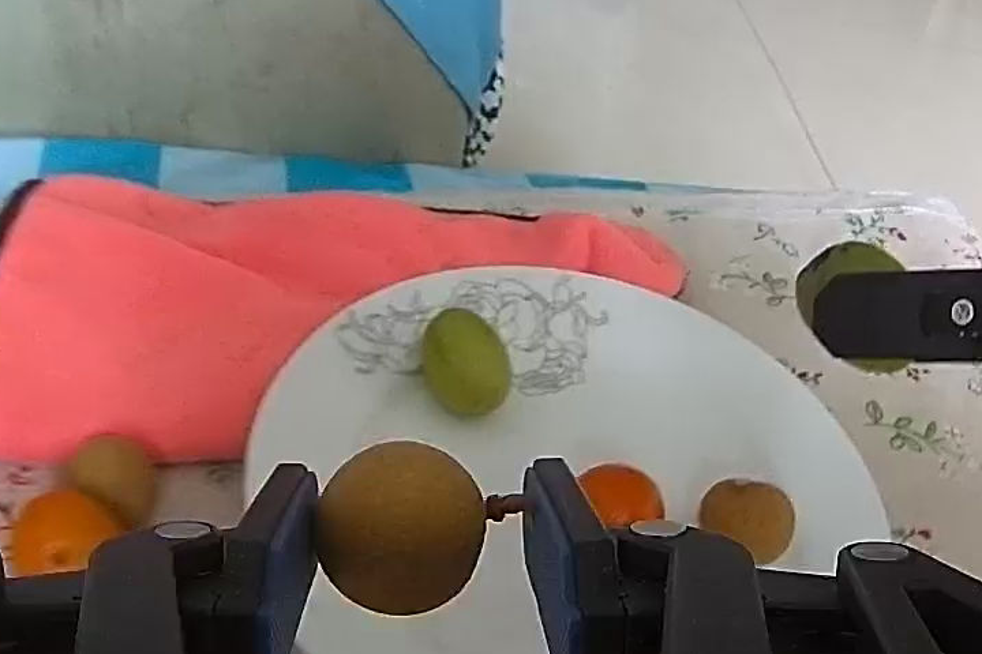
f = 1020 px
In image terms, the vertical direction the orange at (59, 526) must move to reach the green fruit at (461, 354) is up.
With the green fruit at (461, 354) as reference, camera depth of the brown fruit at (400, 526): closer.
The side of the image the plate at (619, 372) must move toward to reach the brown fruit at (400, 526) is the left.
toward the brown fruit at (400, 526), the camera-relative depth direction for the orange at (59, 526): closer
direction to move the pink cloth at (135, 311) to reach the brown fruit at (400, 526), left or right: right
